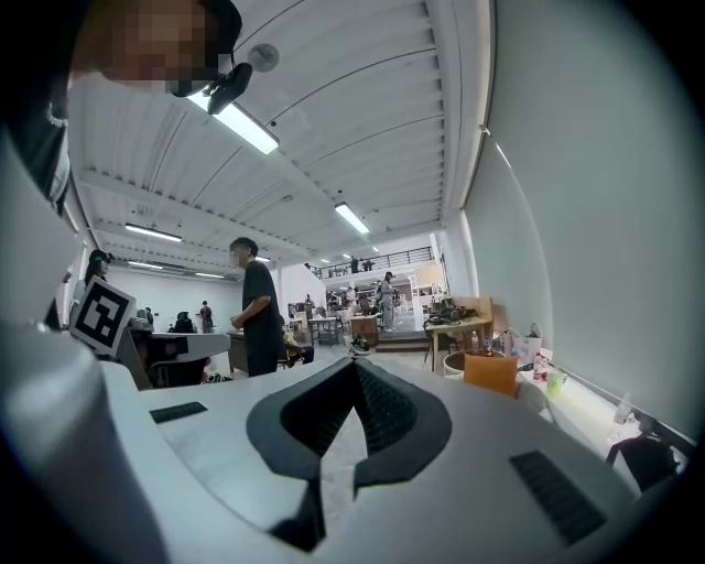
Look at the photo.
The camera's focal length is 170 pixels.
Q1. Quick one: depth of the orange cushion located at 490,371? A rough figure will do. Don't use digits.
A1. Eighty-two centimetres.

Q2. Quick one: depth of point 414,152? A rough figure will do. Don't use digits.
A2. One hundred seventy-three centimetres.

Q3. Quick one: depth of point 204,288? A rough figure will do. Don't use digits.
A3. Four hundred seventy-five centimetres.

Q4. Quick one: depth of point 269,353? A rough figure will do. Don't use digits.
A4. One hundred ten centimetres.

